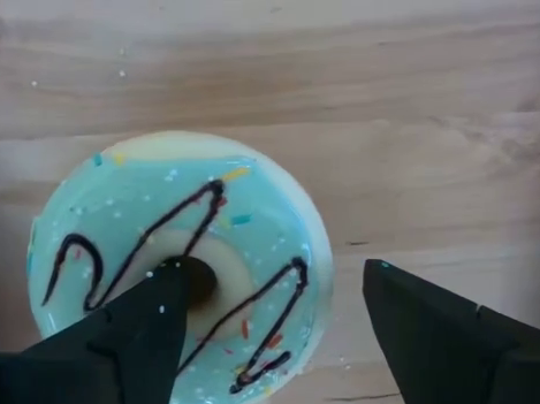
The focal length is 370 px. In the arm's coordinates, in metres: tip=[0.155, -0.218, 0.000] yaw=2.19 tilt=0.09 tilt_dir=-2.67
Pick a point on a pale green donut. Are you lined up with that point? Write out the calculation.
Pale green donut: pixel (258, 236)
Where the gripper would land: (275, 274)
Offset right in the image ≈ -0.006 m
Offset up in the image ≈ 0.016 m
Image right, in the arm's axes = (cos(yaw), sin(yaw)) = (cos(2.19), sin(2.19)) = (-0.580, 0.814)
Image up, in the arm's axes = (-sin(yaw), cos(yaw)) = (-0.814, -0.580)
Move = offset right × image right + offset up × image up = -0.006 × (-0.580, 0.814) + 0.016 × (-0.814, -0.580) = (-0.010, -0.014) m
New position = tip + move = (0.155, -0.218) + (-0.010, -0.014) = (0.145, -0.232) m
Distance to move = √((-0.010)² + (-0.014)²) = 0.017 m
Lined up (within 0.02 m)? 0.017 < 0.02, so yes
